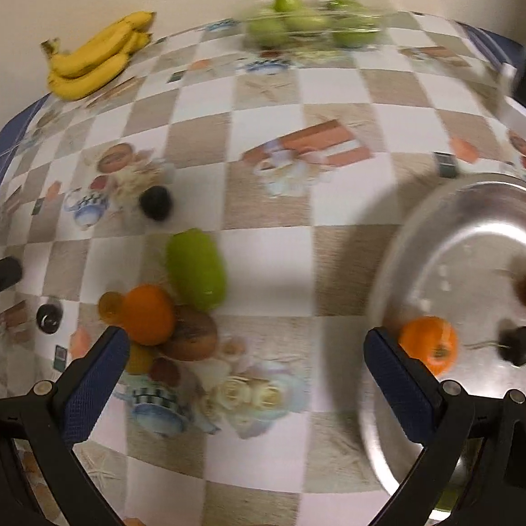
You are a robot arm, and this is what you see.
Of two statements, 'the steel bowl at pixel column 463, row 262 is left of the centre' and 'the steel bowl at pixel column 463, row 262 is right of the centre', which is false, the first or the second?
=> The first
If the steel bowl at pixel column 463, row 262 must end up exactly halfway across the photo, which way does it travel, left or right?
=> Left
